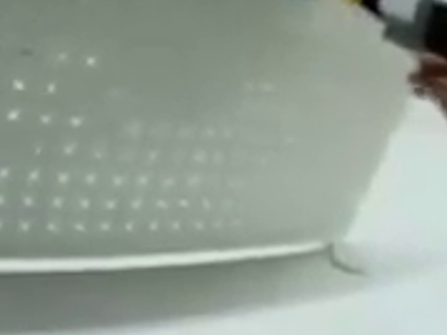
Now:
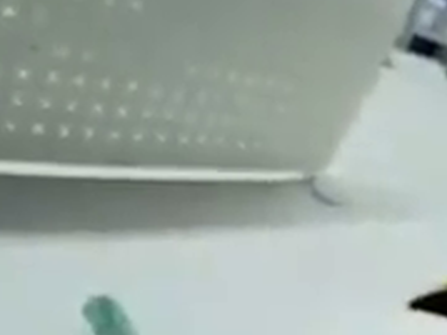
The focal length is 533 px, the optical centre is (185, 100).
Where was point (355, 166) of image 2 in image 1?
[374, 230]
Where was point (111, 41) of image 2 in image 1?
[120, 134]
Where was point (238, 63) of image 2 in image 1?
[250, 144]
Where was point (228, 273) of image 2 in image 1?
out of view
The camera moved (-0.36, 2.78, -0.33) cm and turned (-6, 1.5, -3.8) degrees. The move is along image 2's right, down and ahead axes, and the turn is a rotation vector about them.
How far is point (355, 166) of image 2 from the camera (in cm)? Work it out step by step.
In image 1: (374, 230)
Lens distortion: too large to triangulate
Estimated depth ≈ 77.8 cm
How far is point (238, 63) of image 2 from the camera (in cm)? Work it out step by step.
In image 1: (250, 144)
Lens distortion: small
Corrected for the turn = (250, 144) rotated by (6, -1.5, 3.8) degrees = (234, 92)
Disparity in y = 92 - 63 = 29 px
Pixels from centre = 92 - 100 = -8 px
Depth = (focal length * move down - pixels from centre * move ahead) / disparity = (533 * 2.78 - (-8) * (-0.33)) / 29 = (1481.74 - 2.64) / 29 = 1479.1 / 29 = 51.0 cm
